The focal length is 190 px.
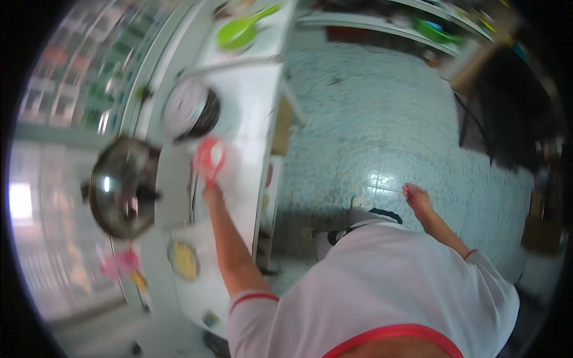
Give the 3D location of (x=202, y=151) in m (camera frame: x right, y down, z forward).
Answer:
(-0.327, -0.130, 0.623)

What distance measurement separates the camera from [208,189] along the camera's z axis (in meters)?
0.536

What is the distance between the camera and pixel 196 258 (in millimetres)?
691

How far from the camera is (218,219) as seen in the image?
0.458 meters

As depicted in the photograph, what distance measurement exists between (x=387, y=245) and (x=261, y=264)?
86.9cm

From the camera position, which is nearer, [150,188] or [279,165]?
[150,188]

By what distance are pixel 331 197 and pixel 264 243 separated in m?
0.607

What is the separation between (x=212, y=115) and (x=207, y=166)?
190mm

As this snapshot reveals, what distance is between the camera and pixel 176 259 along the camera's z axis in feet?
2.253

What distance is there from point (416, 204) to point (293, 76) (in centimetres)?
129.8

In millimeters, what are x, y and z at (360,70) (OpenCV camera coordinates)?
(553, -918, 1173)

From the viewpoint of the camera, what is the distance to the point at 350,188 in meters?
1.263

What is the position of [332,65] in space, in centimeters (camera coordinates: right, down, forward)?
(33.3, -96.6, 121.6)

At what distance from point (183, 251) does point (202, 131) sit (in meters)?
0.524

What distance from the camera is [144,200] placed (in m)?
0.484

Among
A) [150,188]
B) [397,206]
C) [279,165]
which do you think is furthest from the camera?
[397,206]

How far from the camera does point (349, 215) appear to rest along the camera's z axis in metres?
1.233

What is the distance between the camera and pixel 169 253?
0.696 metres

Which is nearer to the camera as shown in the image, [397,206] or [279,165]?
[279,165]

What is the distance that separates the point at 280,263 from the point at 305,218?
1.382 feet

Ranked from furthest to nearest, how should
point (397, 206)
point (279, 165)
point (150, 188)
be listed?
point (397, 206)
point (279, 165)
point (150, 188)

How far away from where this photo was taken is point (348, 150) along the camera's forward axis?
1265 millimetres
